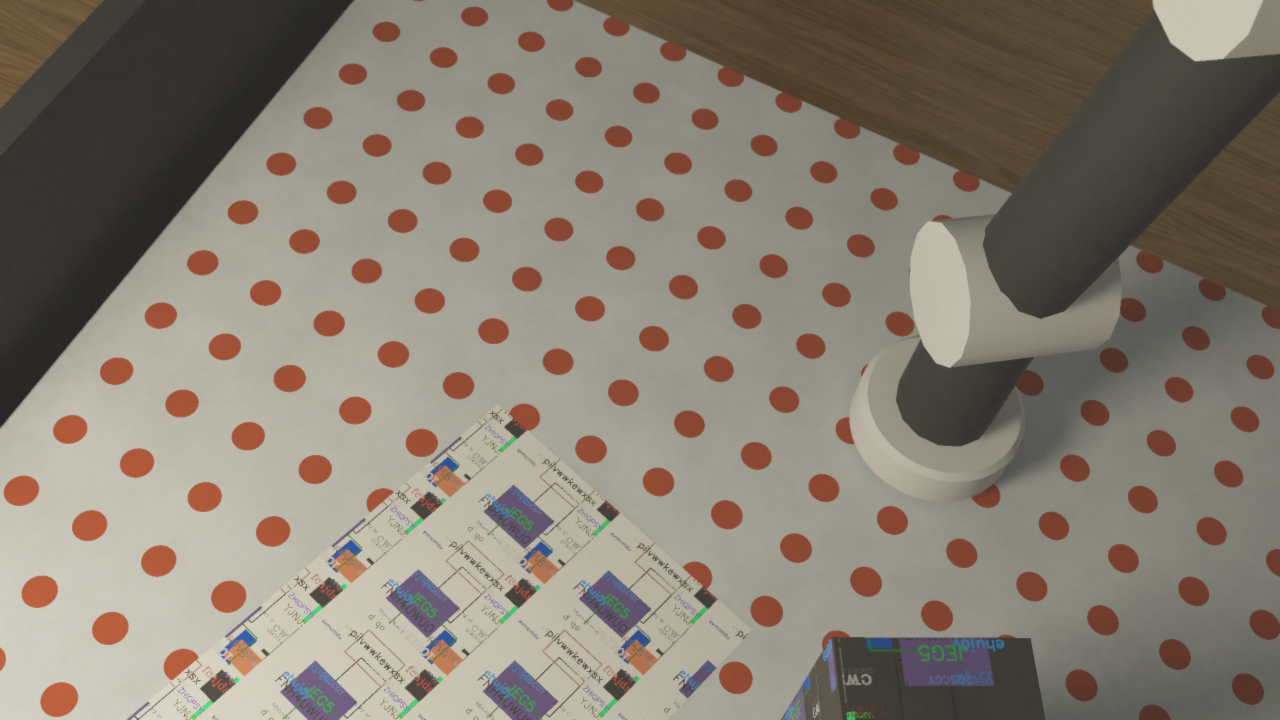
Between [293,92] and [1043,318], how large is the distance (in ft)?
1.783

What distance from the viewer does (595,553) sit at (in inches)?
36.93

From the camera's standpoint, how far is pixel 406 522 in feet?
3.062

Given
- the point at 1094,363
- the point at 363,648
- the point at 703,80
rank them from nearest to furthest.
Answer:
the point at 363,648, the point at 1094,363, the point at 703,80

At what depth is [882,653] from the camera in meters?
0.736

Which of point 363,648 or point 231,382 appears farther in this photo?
point 231,382

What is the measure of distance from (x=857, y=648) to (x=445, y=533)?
0.294 meters

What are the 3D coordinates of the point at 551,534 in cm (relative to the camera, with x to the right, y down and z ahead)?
(-5.3, 10.4, 94.1)

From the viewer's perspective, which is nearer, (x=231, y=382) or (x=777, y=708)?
(x=777, y=708)

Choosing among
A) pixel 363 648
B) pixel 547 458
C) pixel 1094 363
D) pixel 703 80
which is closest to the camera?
pixel 363 648

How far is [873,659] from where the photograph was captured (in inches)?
28.88

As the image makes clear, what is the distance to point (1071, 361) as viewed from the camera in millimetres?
1053

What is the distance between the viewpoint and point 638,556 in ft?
3.085

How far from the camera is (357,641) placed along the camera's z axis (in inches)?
35.12

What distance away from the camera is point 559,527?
3.097 ft

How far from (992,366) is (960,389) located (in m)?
0.032

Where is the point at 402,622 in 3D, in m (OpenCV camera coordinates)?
(-0.135, 0.150, 0.901)

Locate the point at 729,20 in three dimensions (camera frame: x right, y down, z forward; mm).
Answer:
(124, -470, 2192)

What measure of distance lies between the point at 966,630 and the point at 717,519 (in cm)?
16.2

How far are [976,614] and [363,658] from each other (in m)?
0.362

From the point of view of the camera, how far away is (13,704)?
0.850 meters

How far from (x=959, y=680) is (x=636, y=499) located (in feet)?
0.917

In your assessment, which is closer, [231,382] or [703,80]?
[231,382]
